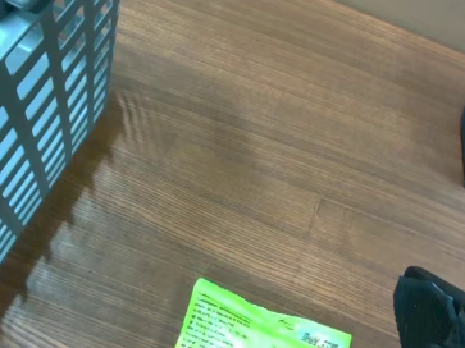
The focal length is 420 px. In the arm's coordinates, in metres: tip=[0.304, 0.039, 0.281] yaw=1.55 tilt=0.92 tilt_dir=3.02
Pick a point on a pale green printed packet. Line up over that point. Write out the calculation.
Pale green printed packet: at (238, 339)
Going straight down, the gripper lands at: (145, 333)
Gap right in the picture ~ 0.077 m
Gap up in the picture ~ -0.004 m
Picture right, in the arm's axes = (cos(yaw), sin(yaw)) = (cos(1.55), sin(1.55)) = (0.021, 1.000)
Picture up, in the arm's axes = (-sin(yaw), cos(yaw)) = (-1.000, 0.021)
Move = gap right * picture right + gap up * picture up = 0.077 * (0.021, 1.000) + (-0.004) * (-1.000, 0.021) = (0.006, 0.077) m
Target = tip + move = (0.304, 0.039) + (0.006, 0.077) = (0.310, 0.116) m
Length of the move = sqrt(0.006**2 + 0.077**2) = 0.077 m
Lined up before the move (within 0.02 m)? 0.077 >= 0.02, so no
